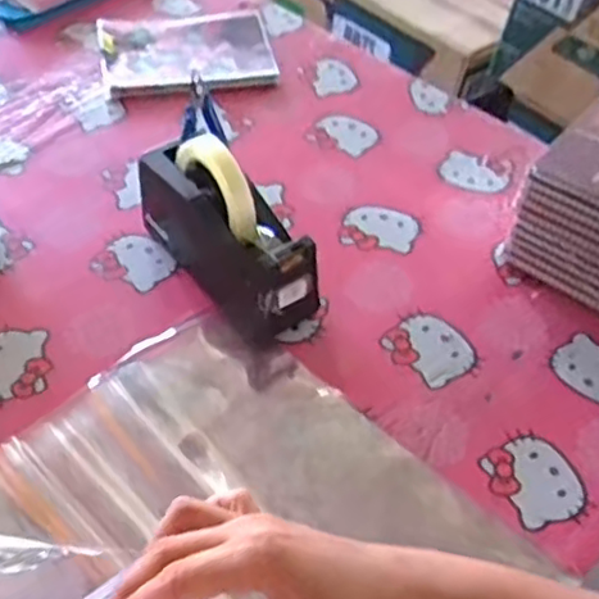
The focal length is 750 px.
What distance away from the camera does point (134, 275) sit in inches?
29.26

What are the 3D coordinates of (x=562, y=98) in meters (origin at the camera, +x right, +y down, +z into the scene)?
(0.516, -0.391, 1.634)

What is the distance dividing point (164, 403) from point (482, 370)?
0.288 meters

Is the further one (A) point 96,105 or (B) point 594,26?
(B) point 594,26

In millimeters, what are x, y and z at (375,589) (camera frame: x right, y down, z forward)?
(31, 122, 306)

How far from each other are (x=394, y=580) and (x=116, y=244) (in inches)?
21.48

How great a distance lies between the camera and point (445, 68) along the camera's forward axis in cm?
187.1

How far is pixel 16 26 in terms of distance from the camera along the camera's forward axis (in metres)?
1.017

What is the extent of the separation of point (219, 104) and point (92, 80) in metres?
0.166

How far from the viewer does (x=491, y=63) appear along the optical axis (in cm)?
177.7

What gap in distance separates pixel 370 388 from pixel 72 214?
1.219 feet

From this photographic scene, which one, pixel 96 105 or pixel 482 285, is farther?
pixel 96 105

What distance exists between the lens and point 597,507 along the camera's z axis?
0.608m

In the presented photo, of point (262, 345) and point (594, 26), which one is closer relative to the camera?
point (262, 345)

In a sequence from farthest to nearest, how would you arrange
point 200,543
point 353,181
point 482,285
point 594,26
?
point 594,26
point 353,181
point 482,285
point 200,543

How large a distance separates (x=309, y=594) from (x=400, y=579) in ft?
0.141

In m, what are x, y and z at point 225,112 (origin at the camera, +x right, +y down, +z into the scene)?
(-0.095, -0.222, 0.937)

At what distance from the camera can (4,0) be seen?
3.438 feet

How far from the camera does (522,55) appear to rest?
5.631 feet

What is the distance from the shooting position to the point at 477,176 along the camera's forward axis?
89.3cm

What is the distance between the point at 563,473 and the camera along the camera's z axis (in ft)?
2.059

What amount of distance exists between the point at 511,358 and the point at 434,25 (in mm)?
1359

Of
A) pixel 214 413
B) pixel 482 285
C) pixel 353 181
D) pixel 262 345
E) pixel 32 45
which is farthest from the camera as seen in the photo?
pixel 32 45
